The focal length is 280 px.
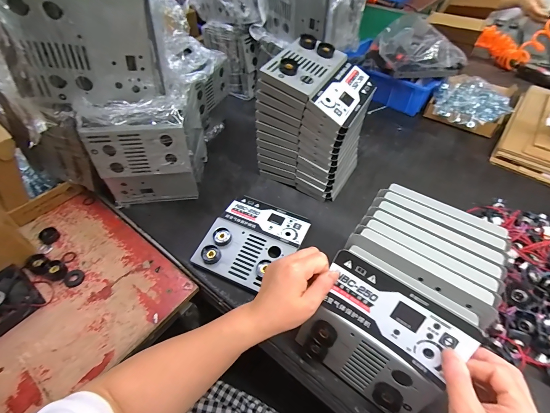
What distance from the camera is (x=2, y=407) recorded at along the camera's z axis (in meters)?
0.39

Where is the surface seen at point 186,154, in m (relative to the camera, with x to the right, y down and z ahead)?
(-0.157, -0.093, 0.501)

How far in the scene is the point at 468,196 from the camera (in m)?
0.59

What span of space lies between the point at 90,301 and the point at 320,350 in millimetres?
378

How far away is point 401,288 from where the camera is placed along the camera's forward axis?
29.9 centimetres

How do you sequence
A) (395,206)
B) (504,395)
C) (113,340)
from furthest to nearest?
(113,340) > (395,206) > (504,395)

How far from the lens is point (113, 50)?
476 mm

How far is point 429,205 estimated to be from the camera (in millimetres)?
359

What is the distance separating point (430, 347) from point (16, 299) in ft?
2.03

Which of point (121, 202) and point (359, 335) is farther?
point (121, 202)

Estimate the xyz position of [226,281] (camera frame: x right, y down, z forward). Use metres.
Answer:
(-0.078, 0.121, 0.456)

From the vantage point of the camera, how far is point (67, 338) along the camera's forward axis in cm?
42.9

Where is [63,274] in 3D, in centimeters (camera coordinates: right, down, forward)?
(-36.5, 11.7, 48.7)

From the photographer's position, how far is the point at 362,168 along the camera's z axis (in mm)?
635

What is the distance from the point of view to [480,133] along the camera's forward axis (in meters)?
0.73

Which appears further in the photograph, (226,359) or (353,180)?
(353,180)

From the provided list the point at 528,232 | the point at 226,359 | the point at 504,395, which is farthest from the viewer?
the point at 528,232

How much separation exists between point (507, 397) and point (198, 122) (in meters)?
0.59

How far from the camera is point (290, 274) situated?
0.31 metres

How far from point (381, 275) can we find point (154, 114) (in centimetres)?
40.1

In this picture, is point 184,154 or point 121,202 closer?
point 184,154

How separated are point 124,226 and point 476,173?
2.485 feet

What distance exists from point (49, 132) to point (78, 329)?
31.9 centimetres
